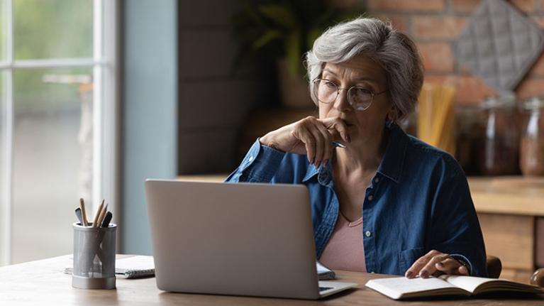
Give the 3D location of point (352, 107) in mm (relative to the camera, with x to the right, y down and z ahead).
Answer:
(207, -116, 3955)

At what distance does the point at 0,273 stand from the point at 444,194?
1.15 m

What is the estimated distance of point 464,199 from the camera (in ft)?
12.9

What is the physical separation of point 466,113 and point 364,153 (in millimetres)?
2287

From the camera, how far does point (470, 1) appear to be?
6.37m

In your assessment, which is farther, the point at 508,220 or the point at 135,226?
the point at 135,226

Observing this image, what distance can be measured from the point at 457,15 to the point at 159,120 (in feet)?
4.30

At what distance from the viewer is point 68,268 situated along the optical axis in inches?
143

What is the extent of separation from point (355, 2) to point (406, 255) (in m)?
3.01

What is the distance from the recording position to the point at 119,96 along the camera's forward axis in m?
6.44

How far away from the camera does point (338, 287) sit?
3.18 meters

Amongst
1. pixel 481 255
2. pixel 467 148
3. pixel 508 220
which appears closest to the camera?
pixel 481 255

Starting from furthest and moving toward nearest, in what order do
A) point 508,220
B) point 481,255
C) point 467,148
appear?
point 467,148 → point 508,220 → point 481,255

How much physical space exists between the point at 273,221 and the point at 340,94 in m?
1.00

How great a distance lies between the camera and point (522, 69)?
6.20m

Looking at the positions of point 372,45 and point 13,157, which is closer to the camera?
point 372,45

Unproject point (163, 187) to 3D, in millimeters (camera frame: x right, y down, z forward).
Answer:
(-217, 70, 3091)

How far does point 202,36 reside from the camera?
6368 mm

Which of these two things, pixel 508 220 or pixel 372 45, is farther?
pixel 508 220

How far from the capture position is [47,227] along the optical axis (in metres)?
6.07

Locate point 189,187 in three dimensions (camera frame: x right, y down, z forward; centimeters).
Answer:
(-16, 7, 306)

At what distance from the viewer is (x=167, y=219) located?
3.12 meters

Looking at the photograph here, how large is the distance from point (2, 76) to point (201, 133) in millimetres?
1076
